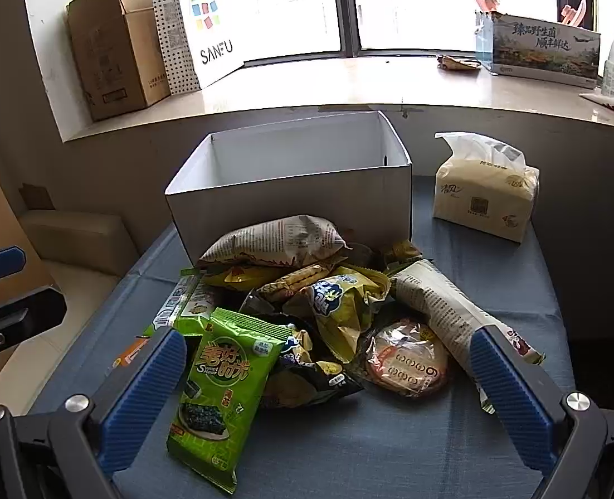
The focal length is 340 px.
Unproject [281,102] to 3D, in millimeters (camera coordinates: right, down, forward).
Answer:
(-50, -273, 597)

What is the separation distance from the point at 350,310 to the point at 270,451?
14.6 centimetres

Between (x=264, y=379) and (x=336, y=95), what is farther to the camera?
(x=336, y=95)

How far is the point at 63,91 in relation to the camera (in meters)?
0.736

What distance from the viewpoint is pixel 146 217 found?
33.93 inches

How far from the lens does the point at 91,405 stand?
2.72 inches

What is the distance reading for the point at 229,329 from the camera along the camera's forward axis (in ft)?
0.930

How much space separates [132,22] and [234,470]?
0.973 metres

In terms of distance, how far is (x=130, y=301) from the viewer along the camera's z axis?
42.8 centimetres

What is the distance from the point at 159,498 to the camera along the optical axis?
22.4 centimetres

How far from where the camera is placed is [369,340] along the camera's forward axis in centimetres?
31.5

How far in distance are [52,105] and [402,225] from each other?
974 mm

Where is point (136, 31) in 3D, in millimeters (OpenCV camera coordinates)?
(-463, -568, 694)

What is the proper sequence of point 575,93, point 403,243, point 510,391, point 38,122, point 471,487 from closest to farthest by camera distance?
1. point 510,391
2. point 471,487
3. point 403,243
4. point 575,93
5. point 38,122

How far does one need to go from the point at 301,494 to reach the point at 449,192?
1.282ft

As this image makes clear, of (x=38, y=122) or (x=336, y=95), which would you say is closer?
(x=336, y=95)

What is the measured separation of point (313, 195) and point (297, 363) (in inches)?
7.65

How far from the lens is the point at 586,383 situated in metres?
0.691

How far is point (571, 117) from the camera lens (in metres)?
0.414

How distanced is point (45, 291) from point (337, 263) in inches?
11.08

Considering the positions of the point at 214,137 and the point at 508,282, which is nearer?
the point at 508,282

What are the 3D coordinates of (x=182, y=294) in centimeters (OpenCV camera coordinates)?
(-14.5, 5.4, 38.1)

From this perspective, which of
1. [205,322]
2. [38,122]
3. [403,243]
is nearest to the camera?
[205,322]
